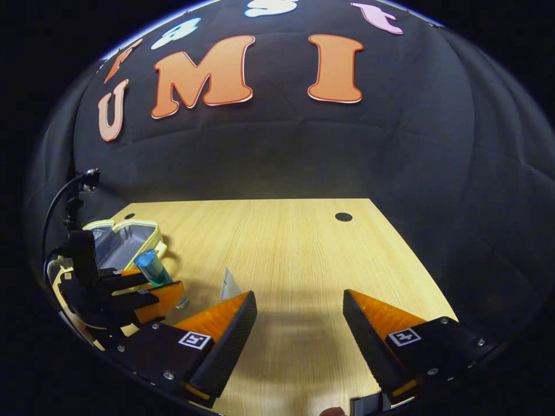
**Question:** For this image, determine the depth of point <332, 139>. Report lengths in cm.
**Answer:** 52.8 cm.

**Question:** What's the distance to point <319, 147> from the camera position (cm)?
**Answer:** 54.9 cm.

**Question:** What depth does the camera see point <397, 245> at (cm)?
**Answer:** 40.2 cm.

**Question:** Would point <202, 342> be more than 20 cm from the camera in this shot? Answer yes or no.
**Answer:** No.

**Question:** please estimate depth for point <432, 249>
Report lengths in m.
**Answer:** 0.517 m.

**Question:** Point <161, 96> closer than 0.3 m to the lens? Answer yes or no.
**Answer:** No.

